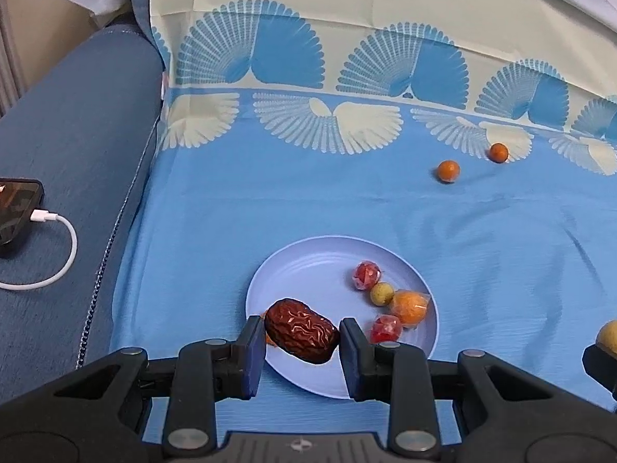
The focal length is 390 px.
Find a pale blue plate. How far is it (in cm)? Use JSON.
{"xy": [311, 271], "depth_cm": 43.1}
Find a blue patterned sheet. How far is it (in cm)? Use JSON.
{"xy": [594, 226], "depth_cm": 53.5}
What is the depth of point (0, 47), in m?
0.638
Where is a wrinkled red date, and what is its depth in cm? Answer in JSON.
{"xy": [305, 334], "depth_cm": 13.9}
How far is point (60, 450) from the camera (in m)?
0.049
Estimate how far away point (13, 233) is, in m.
0.227
